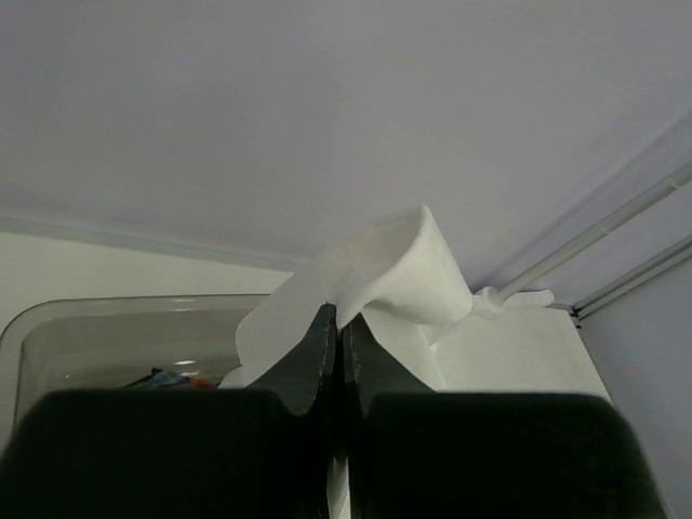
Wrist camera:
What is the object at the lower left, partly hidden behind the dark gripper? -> A grey plastic bin
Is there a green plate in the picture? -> No
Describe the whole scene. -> A dark two-fingered gripper holds a piece of white fabric in front of a pale wall. A grey bin with a few small colourful items inside is on the left, and white poles run along the right side. The lighting is fairly dim.
Looking at this photo, is the point at pixel x=162, y=378 farther from the camera than the container at pixel x=65, y=324? True or false? -> True.
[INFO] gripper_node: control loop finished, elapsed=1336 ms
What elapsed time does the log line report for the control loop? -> The log line reports an elapsed time of 1336 ms.
